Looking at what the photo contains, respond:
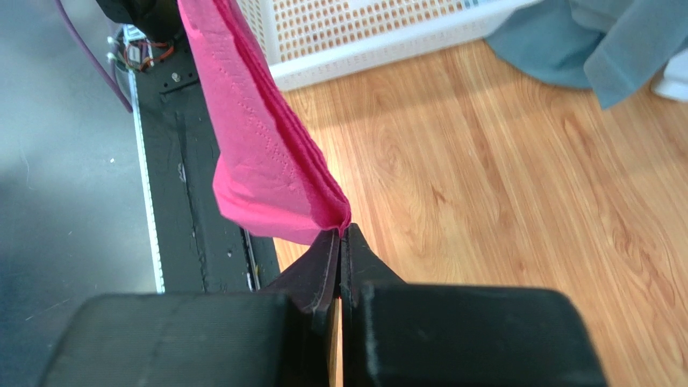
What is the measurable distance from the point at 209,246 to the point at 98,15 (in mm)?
432

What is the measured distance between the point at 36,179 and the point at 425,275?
1.926 feet

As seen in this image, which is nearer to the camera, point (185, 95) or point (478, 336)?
point (478, 336)

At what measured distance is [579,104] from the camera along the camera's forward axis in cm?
37.4

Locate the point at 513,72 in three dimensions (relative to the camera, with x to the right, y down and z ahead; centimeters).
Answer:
(20.0, -13.7, 39.5)

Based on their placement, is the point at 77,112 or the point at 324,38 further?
the point at 77,112

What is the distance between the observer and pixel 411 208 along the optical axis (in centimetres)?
39.5

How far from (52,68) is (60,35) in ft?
0.192

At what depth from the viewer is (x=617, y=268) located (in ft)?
1.118

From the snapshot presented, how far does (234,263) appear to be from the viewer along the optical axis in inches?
16.92

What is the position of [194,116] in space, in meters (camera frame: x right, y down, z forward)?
(-0.200, -0.105, 0.477)

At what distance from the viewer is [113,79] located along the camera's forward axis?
0.519 metres

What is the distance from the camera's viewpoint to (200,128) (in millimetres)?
473

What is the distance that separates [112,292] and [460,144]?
1.586 ft

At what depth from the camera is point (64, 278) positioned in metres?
0.480

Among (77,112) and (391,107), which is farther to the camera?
(77,112)

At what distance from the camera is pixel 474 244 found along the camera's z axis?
0.374m
